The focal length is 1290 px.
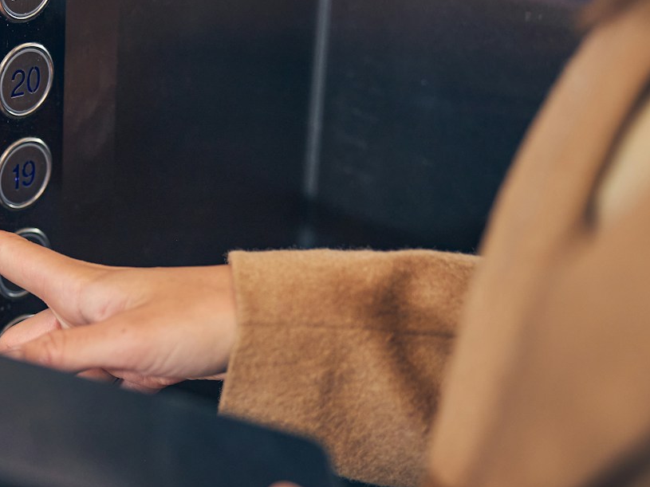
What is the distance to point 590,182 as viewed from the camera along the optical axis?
0.52 meters

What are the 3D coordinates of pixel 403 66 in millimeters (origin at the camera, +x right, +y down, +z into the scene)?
(61, -138, 1039)

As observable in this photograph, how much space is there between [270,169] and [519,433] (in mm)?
602

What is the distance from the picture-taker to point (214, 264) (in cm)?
102

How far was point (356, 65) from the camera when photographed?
1059 mm

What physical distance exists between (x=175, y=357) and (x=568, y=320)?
0.34m

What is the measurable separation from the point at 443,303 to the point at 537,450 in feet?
1.09

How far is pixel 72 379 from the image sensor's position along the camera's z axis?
51 cm

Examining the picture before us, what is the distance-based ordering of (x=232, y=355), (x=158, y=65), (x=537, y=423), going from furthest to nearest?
1. (x=158, y=65)
2. (x=232, y=355)
3. (x=537, y=423)

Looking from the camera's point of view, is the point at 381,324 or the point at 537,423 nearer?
the point at 537,423

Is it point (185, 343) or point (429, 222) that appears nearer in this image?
point (185, 343)

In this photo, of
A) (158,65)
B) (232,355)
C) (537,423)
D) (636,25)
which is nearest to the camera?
(537,423)

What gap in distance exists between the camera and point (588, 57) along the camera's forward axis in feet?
2.01

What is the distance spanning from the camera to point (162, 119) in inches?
36.5

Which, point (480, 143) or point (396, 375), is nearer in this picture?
point (396, 375)

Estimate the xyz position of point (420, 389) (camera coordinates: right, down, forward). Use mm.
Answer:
(58, 89, 795)

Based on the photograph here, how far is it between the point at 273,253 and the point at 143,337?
9cm

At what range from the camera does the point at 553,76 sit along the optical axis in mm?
972

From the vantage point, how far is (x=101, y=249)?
0.91 metres

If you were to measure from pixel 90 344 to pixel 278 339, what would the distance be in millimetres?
110

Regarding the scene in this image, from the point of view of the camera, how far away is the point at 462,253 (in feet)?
3.28

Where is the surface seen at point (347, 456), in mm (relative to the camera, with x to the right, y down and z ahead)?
(14, 131, 793)

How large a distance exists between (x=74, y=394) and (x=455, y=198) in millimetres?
575
